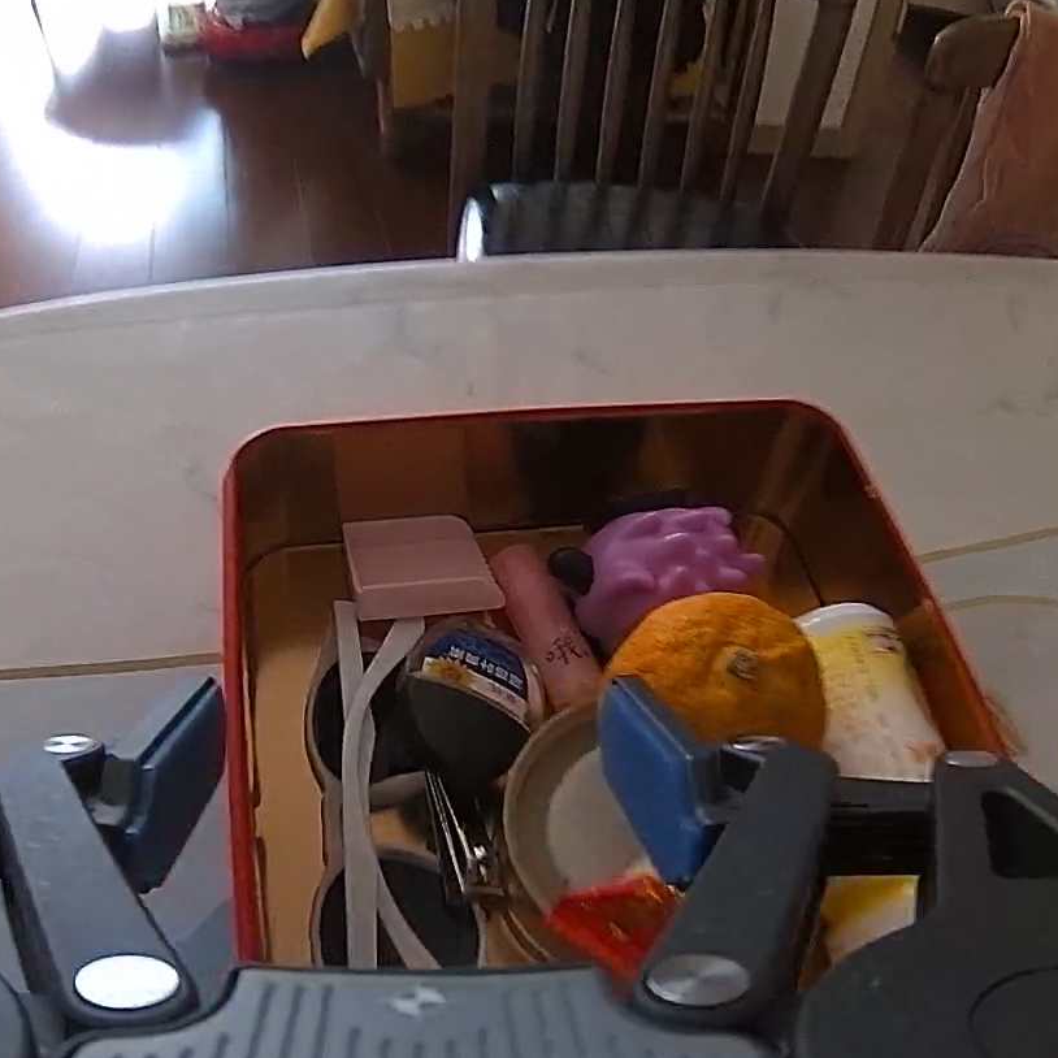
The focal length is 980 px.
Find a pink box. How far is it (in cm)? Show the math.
Position in the image: (420, 567)
Edges: (348, 573), (488, 562)
Size in pixels = sqrt((488 - 348)^2 + (573 - 562)^2) = 140 px
Actual size ≈ 4.0 cm
Depth = focal length * actual size / size in pixels = 980 * 4.0 / 140 = 28.0 cm
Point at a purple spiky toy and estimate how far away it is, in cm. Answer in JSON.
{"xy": [667, 560], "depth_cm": 24.9}
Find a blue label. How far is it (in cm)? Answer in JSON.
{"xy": [489, 662], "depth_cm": 25.3}
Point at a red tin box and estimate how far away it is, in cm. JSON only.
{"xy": [532, 428], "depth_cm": 27.6}
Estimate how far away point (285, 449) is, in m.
0.265
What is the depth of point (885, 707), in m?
0.217
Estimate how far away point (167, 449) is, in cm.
33.9
